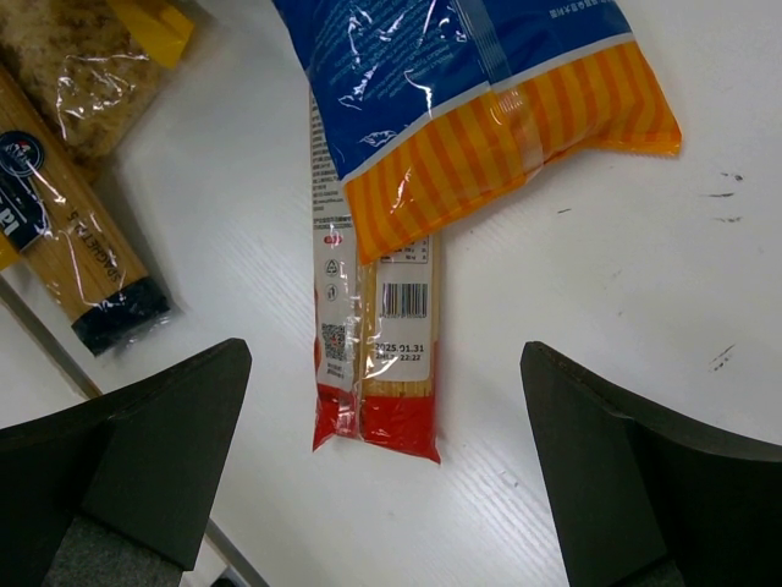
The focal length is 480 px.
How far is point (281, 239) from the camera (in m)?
0.334
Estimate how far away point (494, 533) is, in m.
0.302
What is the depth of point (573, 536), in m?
0.106
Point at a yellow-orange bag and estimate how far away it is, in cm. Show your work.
Position in the image: (449, 98)
Opposite edges: (326, 129), (630, 28)
Span in pixels = √((630 − 326)² + (129 − 28)²) = 320 px
Real span ≈ 16.3 cm
Depth = focal length × real span ÷ span in pixels = 480 × 16.3 ÷ 320 = 24.4 cm
